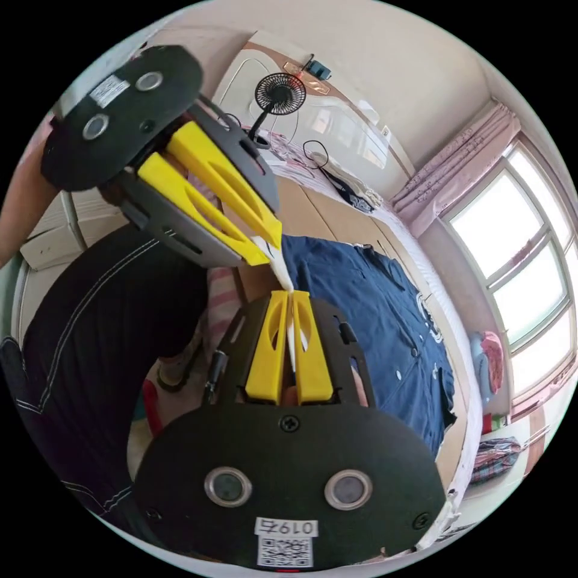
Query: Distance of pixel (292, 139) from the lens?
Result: about 77.4 cm
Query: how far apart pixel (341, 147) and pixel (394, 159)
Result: about 76.8 cm
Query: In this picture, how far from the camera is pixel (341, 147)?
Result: about 100.6 cm
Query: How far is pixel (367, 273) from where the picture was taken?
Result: about 40.9 cm
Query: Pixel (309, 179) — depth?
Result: about 65.6 cm
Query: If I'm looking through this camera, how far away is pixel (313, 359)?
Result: about 7.2 cm
